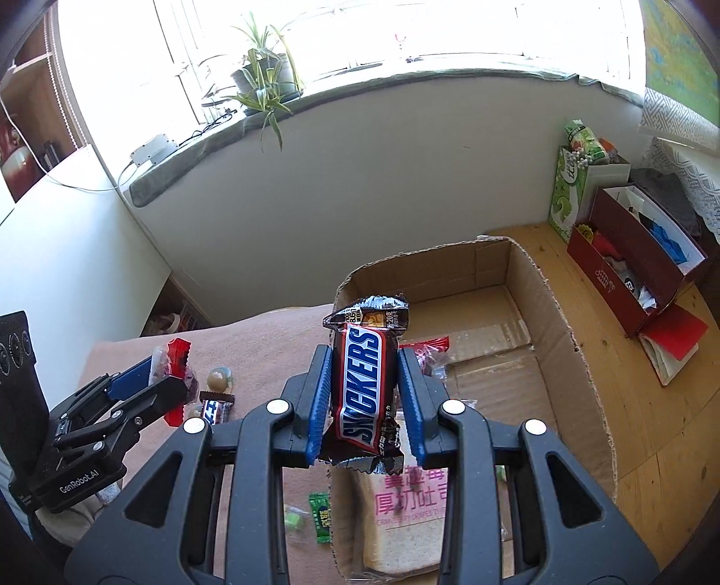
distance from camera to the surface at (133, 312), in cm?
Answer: 58.4 centimeters.
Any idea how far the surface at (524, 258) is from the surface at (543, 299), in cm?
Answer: 4.3 centimeters.
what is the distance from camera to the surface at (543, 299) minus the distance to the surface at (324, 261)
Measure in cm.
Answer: -57.0 centimeters.
